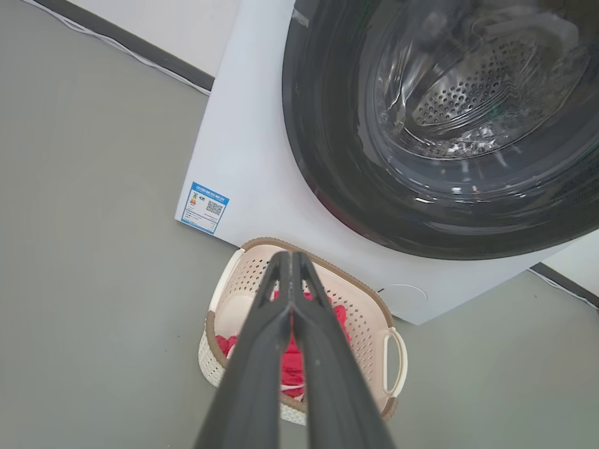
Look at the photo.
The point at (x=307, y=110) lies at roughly 0.38 meters from the camera.
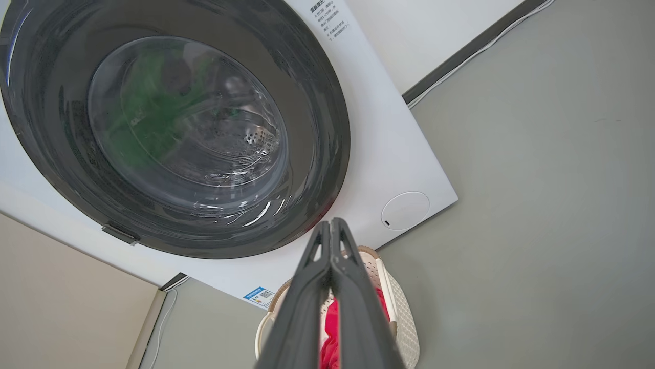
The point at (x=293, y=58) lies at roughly 0.32 meters from the camera.
